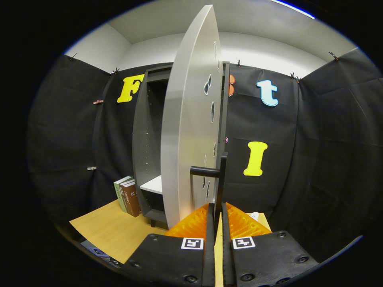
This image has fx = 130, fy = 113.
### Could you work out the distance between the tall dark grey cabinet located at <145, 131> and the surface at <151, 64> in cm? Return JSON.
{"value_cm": 83.3}

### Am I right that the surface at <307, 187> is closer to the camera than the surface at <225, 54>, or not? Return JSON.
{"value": true}

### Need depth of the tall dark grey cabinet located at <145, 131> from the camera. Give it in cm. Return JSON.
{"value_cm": 58.2}

